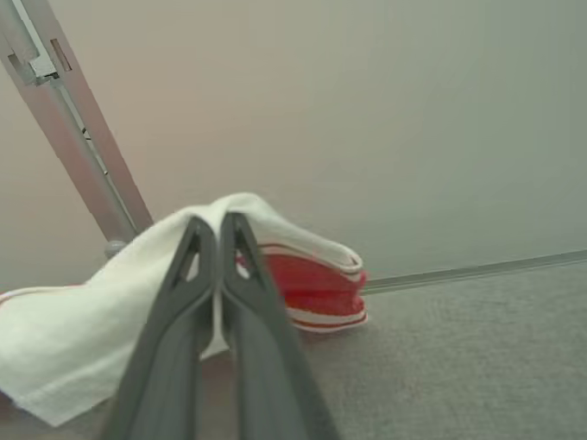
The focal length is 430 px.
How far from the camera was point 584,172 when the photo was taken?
51.6 cm

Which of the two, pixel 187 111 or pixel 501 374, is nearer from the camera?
pixel 501 374

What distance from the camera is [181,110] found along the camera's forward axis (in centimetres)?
43.4

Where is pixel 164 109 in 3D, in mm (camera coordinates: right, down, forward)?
(-136, -118, 432)

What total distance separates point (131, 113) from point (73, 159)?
0.094 meters

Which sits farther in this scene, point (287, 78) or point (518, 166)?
point (518, 166)

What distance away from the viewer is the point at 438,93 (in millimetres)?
447

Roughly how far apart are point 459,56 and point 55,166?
44.2cm

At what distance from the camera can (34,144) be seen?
1.420ft

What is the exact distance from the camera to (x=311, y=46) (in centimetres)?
40.7

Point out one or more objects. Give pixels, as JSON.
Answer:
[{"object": "garment", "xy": [54, 343]}]

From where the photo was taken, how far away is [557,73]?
1.462ft

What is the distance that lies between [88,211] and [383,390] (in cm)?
40.7

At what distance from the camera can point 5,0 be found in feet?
1.137

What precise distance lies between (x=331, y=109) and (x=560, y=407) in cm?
31.3

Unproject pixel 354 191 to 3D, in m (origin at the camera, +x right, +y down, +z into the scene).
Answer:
(0.067, -0.032, 0.510)

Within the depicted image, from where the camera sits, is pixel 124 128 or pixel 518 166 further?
pixel 518 166

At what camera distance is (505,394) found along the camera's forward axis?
0.224 meters
